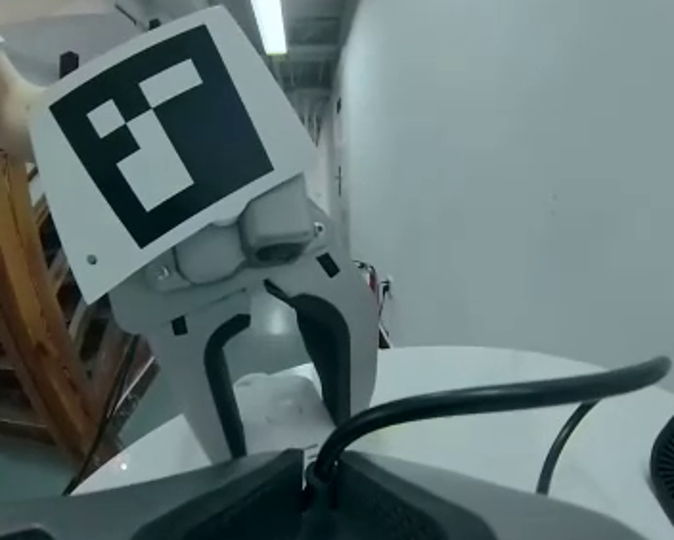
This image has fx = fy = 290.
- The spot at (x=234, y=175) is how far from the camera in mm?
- 103 millimetres
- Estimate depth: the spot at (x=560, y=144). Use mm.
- 391 millimetres
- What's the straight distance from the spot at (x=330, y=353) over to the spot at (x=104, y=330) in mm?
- 1375 millimetres
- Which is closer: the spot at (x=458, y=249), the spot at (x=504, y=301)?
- the spot at (x=504, y=301)
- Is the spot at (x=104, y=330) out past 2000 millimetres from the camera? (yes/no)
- no
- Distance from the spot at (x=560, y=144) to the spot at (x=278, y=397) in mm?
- 535 millimetres
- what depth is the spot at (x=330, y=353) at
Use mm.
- 144 millimetres
